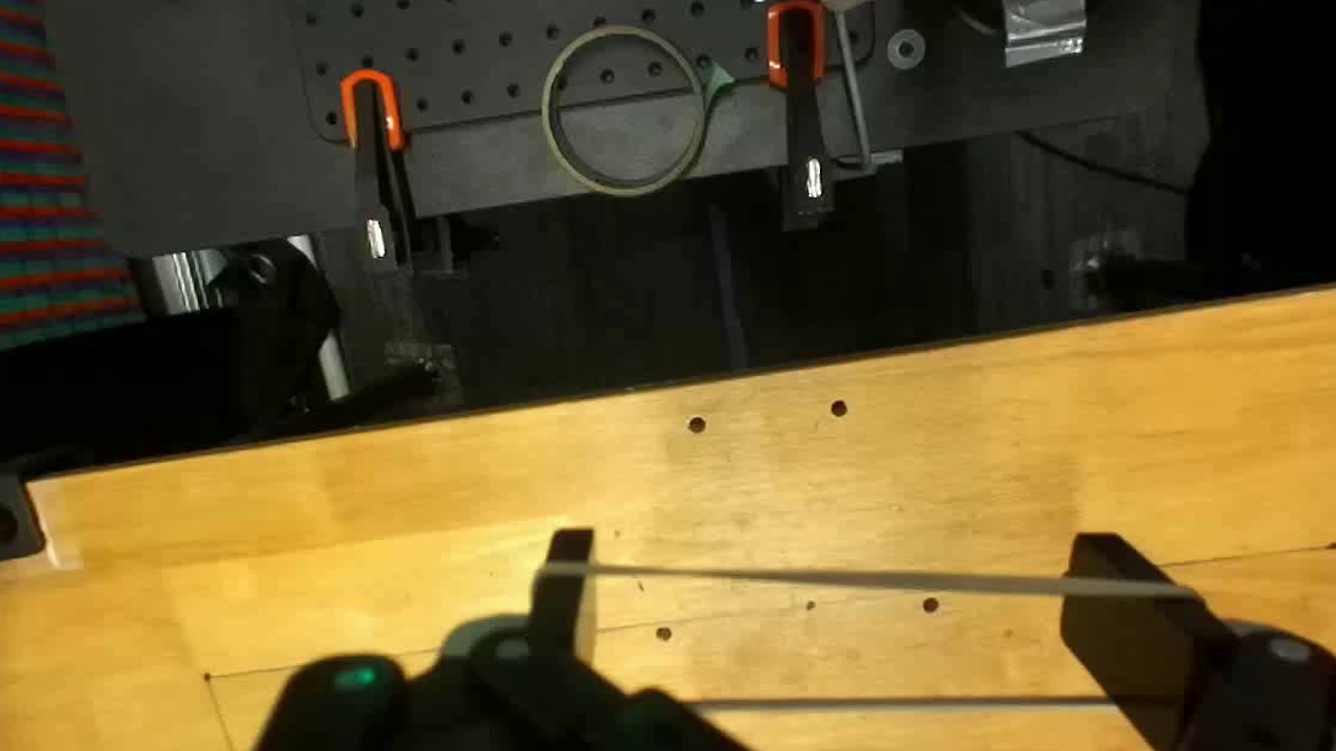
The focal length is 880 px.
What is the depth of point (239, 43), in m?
0.565
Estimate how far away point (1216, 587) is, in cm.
50.2
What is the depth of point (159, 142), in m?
0.587
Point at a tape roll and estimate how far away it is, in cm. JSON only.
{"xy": [601, 182], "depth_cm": 55.5}
